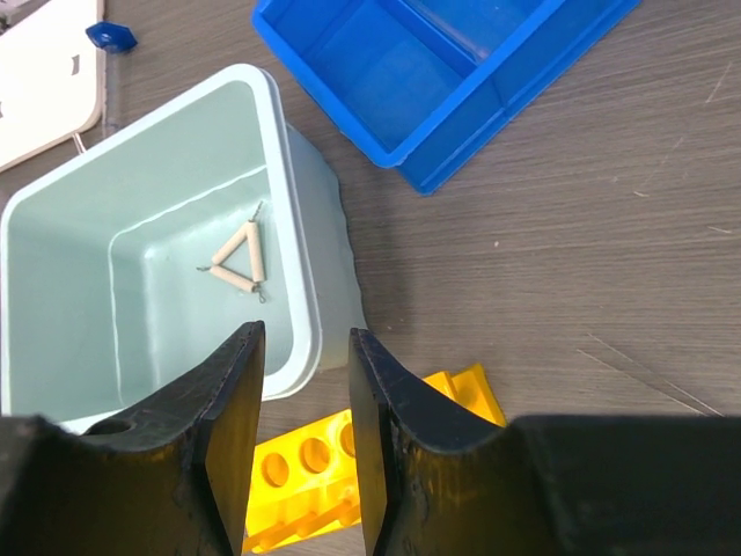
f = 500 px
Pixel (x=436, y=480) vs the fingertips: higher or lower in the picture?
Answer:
Lower.
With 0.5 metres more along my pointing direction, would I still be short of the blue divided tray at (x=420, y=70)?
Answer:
No.
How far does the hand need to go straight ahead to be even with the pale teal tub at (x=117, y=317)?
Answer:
About 0.204 metres.
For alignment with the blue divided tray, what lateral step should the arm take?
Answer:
0.092 metres right.
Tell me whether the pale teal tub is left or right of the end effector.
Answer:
Left.
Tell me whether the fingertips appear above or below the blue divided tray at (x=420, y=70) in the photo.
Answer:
Below.
